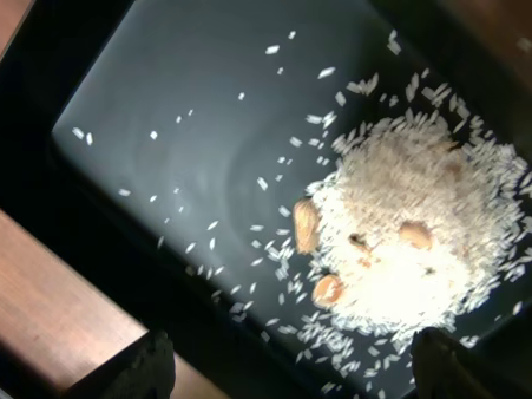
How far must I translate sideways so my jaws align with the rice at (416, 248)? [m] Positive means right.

0.06

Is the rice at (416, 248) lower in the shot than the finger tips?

no

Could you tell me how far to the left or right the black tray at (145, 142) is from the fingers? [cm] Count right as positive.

-7

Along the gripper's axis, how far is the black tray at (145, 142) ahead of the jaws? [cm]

12

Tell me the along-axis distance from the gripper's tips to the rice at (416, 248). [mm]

89

